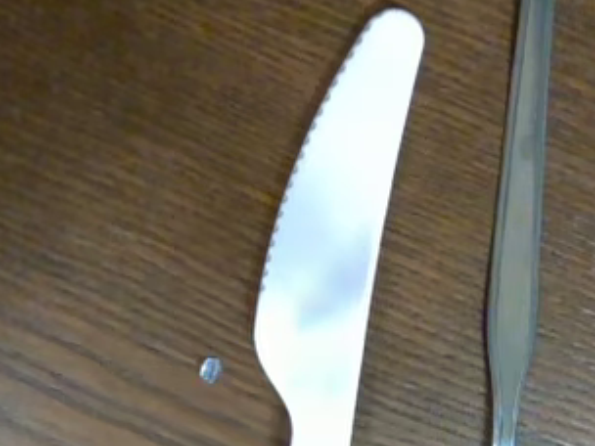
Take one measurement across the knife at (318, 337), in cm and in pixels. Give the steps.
Actual size ≈ 2.2 cm
Edge pixels: (256, 328), (362, 344)
Apparent size = √((362 − 256)² + (344 − 328)²) = 107 px
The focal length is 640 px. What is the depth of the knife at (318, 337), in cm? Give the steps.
Depth = focal length × actual size / apparent size = 640 × 2.2 / 107 = 13.2 cm
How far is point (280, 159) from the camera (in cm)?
12.7
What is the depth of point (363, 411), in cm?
13.7
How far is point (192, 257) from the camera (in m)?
0.13
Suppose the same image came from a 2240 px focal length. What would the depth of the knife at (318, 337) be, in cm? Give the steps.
Depth = focal length × actual size / apparent size = 2240 × 2.2 / 107 = 46.1 cm
